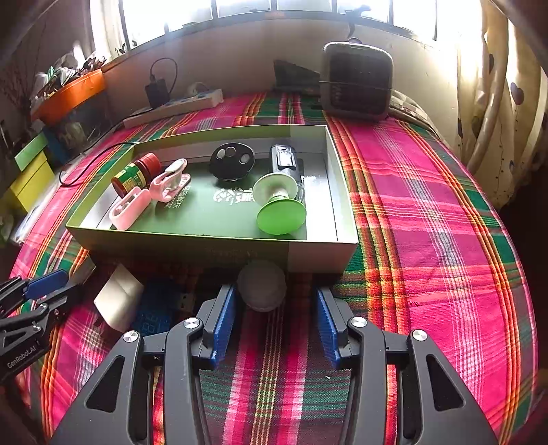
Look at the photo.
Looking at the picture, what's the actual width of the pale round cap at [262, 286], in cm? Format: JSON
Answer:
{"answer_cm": 2.9}
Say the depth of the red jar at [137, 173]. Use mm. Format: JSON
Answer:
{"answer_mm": 183}
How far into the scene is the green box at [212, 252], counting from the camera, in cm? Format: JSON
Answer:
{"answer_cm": 12.1}
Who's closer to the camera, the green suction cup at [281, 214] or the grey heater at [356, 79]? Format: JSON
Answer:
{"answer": "green suction cup"}
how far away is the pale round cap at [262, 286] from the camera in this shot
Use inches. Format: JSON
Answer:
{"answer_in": 4.6}
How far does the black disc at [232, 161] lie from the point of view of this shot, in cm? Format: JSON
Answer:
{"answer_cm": 19.1}
